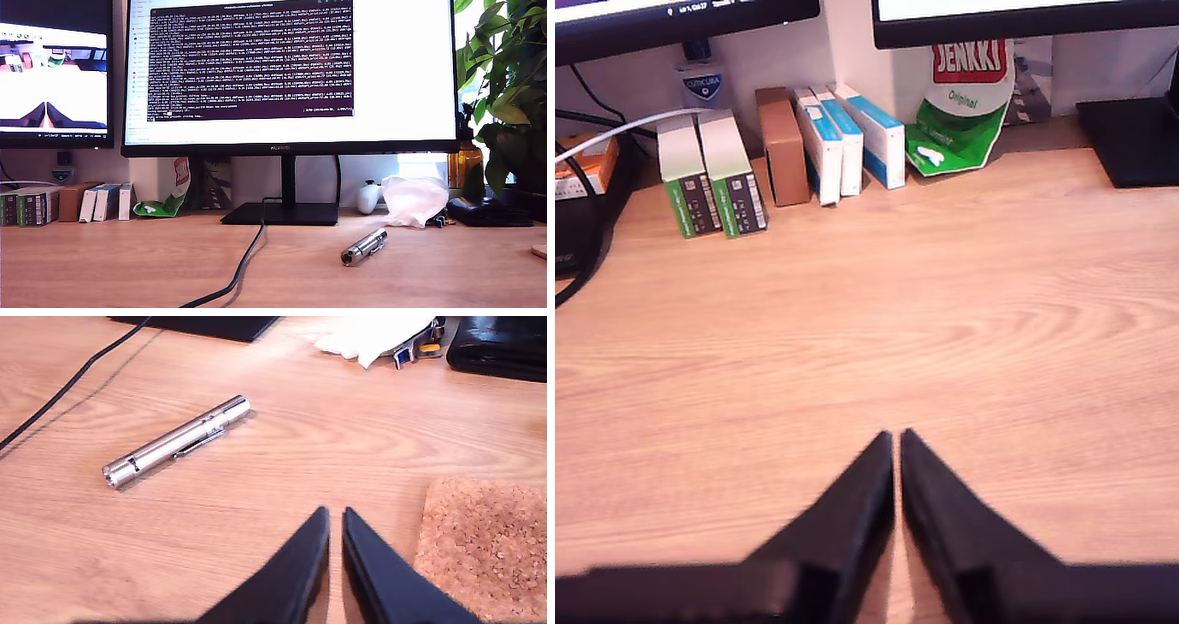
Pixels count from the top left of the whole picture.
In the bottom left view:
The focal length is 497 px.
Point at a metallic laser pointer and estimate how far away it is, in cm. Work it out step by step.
Position in the image: (176, 442)
Edge pixels: (106, 481), (249, 404)
Span in pixels = √((249 - 106)² + (481 - 404)²) = 162 px
Physical span ≈ 11.2 cm
Distance from the camera = focal length × physical span / span in pixels = 497 × 11.2 / 162 = 34.4 cm
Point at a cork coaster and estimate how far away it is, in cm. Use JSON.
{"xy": [514, 547], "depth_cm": 26.4}
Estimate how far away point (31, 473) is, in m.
0.346
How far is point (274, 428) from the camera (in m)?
0.372
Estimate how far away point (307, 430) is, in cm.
36.8
